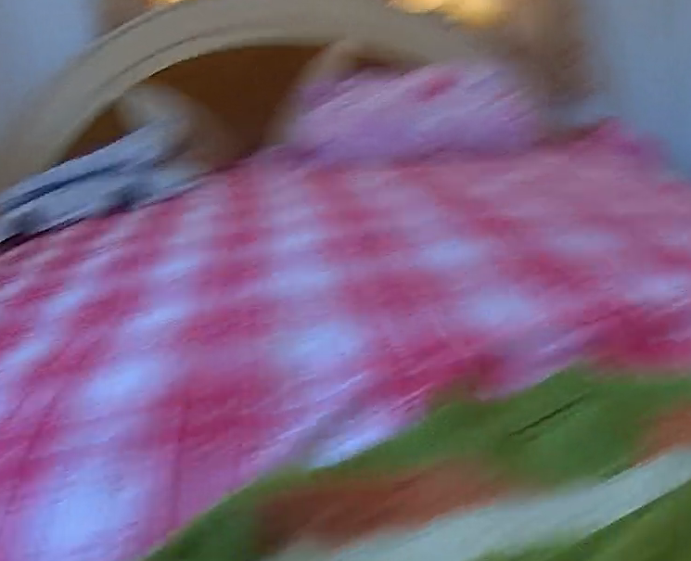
For the point at (426,261) and the point at (668,134), whose distance to the camera is larger? Reply in plain English.

The point at (668,134) is further away.

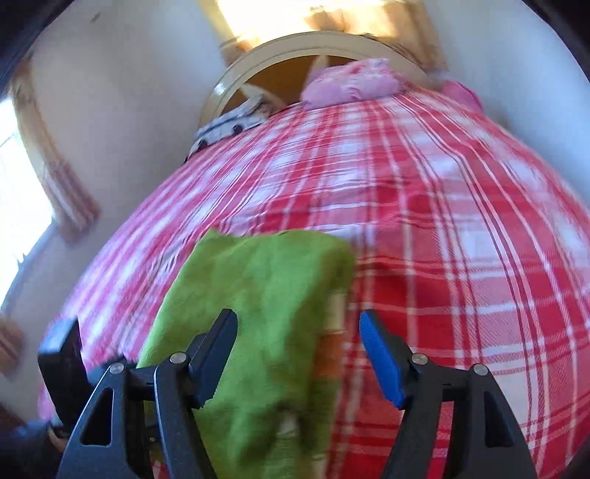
For the point at (159,243) and the point at (443,167), whose distance to the camera is larger? Reply in plain English.

The point at (159,243) is further away.

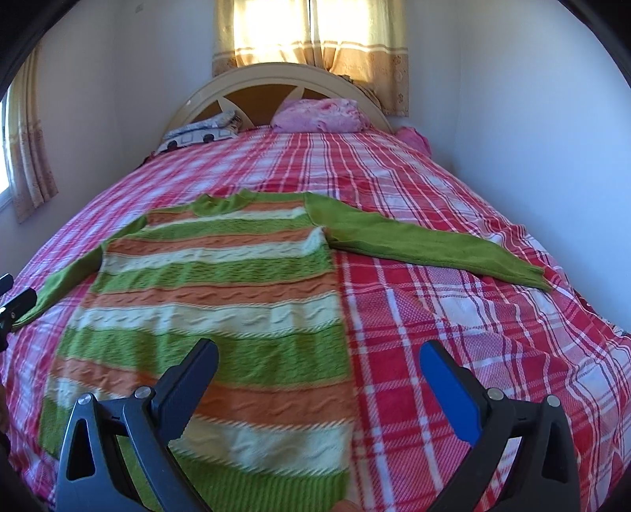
For the point at (483,245) and the point at (468,161), whose distance to the camera is larger? Reply in plain English.

The point at (468,161) is further away.

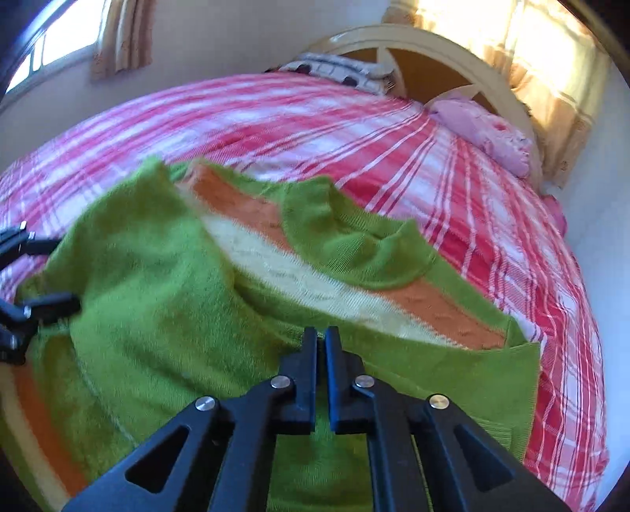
For the point at (254,311) and the point at (380,259), whose distance to the camera is larger? Reply in plain English.

The point at (380,259) is further away.

